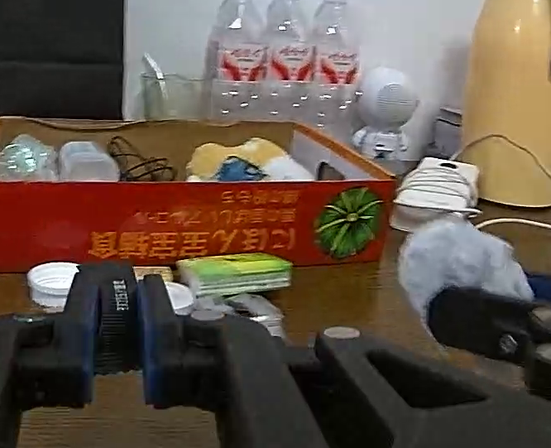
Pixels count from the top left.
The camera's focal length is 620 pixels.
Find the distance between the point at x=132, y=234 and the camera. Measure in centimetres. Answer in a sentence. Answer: Along the camera's viewing axis, the point at x=132, y=234 is 43.3 cm out.
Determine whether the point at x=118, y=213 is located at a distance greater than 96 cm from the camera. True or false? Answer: False.
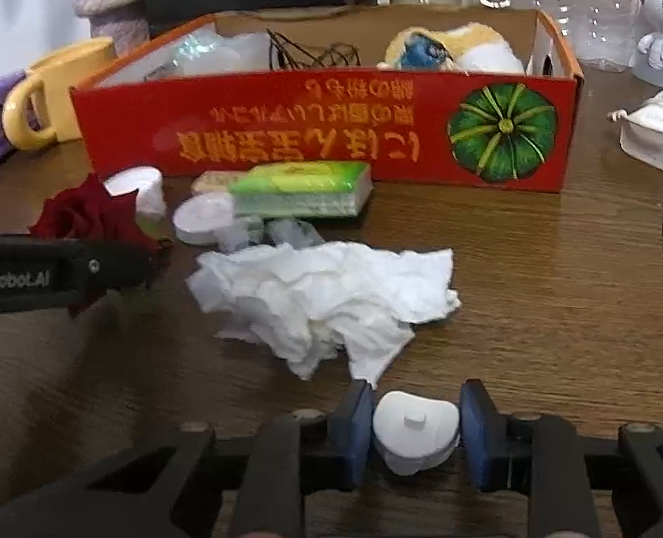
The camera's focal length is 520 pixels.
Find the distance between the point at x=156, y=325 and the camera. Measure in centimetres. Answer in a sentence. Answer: Along the camera's viewing axis, the point at x=156, y=325 is 22.7 cm out.
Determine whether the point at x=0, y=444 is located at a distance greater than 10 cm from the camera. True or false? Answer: True.
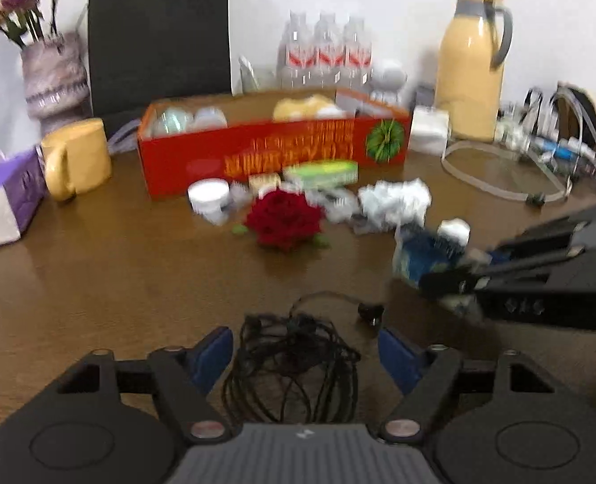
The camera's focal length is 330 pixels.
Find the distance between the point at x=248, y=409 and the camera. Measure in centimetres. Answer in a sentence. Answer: Along the camera's viewing axis, the point at x=248, y=409 is 15.1 cm out.
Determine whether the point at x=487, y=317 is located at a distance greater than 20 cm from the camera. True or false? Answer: False.
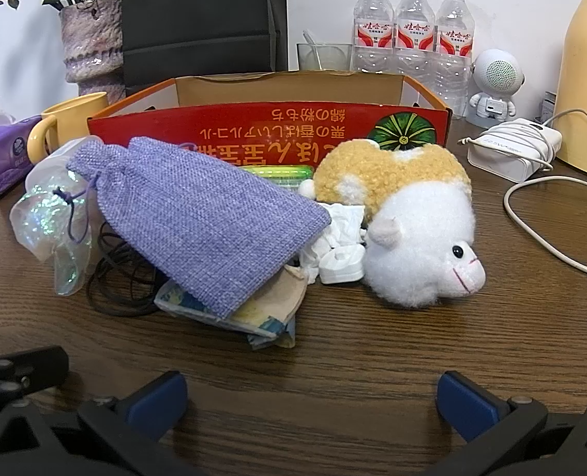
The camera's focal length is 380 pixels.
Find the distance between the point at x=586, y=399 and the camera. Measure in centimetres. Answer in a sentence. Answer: Along the camera's viewing axis, the point at x=586, y=399 is 13.1 cm out.
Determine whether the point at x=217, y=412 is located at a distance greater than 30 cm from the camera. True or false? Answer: False.
